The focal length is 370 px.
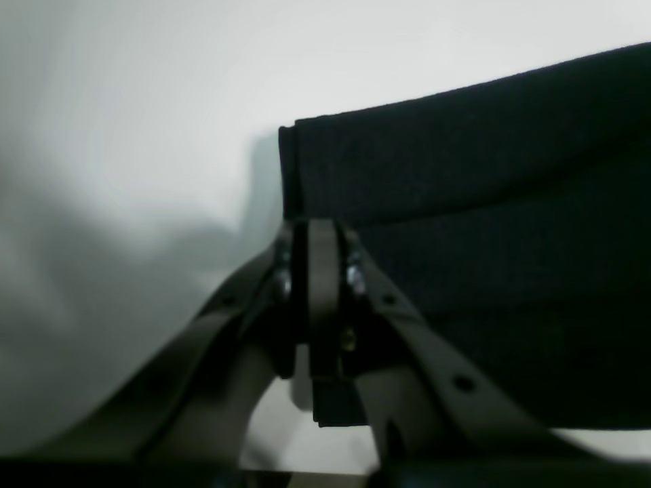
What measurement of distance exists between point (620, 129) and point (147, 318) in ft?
0.952

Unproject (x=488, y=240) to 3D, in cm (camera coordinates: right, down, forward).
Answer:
(7.5, -0.1, 17.3)

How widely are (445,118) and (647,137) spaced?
95 millimetres

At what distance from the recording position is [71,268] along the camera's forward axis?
253 millimetres

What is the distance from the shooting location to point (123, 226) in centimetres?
24.4

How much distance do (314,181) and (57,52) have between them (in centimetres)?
21.7

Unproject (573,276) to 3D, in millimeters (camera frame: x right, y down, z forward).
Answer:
(110, 14, 167)

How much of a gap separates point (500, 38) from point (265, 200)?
0.497 ft

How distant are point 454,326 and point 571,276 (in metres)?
0.055

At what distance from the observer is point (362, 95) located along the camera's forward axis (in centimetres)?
20.6

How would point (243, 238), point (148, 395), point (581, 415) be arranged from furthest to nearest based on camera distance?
point (243, 238)
point (581, 415)
point (148, 395)

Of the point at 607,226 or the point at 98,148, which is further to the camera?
the point at 98,148

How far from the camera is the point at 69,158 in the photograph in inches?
9.82

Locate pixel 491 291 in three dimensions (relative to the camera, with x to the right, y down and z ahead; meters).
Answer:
(0.075, 0.022, 0.170)

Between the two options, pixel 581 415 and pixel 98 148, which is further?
pixel 98 148

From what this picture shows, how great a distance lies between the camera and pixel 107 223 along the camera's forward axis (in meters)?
0.246

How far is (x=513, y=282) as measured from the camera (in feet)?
0.557

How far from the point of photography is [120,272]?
24.6cm

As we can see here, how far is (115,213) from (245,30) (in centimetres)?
14.5

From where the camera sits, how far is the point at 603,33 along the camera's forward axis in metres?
0.183

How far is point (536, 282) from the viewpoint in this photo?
0.169 metres

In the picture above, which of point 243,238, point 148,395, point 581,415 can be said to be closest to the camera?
point 148,395

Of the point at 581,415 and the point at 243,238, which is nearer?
the point at 581,415
